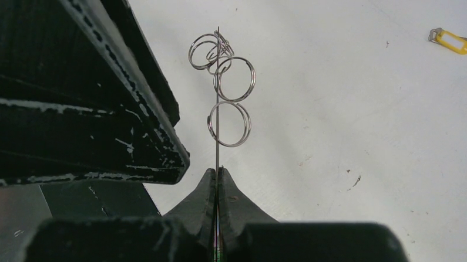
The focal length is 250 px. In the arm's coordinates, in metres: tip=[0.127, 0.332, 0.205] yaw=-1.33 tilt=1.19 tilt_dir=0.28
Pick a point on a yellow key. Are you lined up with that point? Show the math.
Yellow key: pixel (448, 39)
Spot straight below the gripper: (233, 199)
Error right in the image ≈ 0.312 m
Error up in the image ≈ 0.223 m
Image right, in the arm's axes = (cos(yaw), sin(yaw)) = (cos(-1.33), sin(-1.33)) = (0.238, -0.971)
Image up, in the arm's axes = (-sin(yaw), cos(yaw)) = (0.971, 0.238)
Move = error right · image right + error up · image up = 0.312 · (0.238, -0.971) + 0.223 · (0.971, 0.238) = (0.291, -0.250) m
Goal = tip + move = (0.127, 0.332) + (0.291, -0.250) = (0.418, 0.082) m
Distance to move = √(0.291² + (-0.250)²) = 0.384 m
Lined up (within 0.02 m)? 0.384 ≥ 0.02, so no
